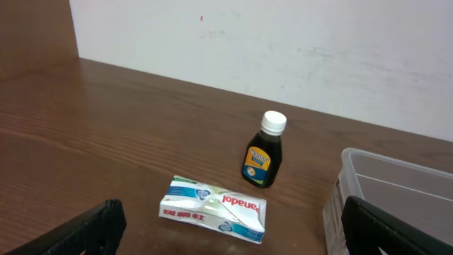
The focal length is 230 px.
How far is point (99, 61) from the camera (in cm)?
66.4
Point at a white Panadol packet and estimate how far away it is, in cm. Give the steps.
Location: (214, 208)
Endpoints: (165, 195), (264, 223)
Apparent size = sqrt((264 - 165)^2 + (223 - 195)^2) = 103 px
Real size: about 11.8 cm
Distance = focal length * real size / apparent size = 230 * 11.8 / 103 = 26.3 cm
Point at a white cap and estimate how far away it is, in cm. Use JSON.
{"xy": [274, 122], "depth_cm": 28.9}
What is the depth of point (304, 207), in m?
0.324
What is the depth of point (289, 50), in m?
0.545
